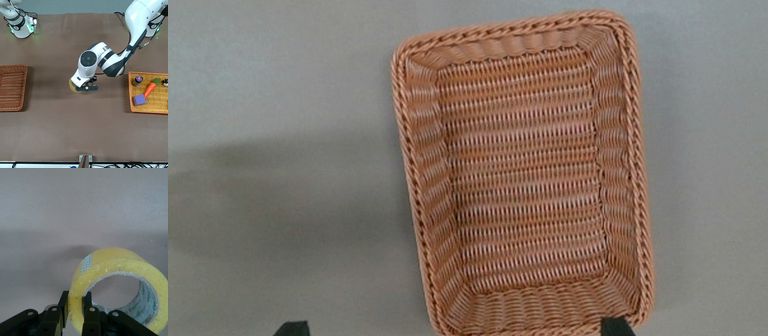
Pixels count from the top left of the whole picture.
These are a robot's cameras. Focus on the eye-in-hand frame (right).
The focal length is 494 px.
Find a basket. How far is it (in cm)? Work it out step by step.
Pixel: (520, 171)
Endpoints: (409, 197), (644, 164)
Span in the image = √((644 − 409)² + (197 − 164)²) = 237 px
True span ≈ 24.5 cm
Depth = focal length × true span / span in the image = 494 × 24.5 / 237 = 51.1 cm
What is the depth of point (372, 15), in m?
0.54
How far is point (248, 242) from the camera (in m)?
0.60
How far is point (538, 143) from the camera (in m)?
0.55
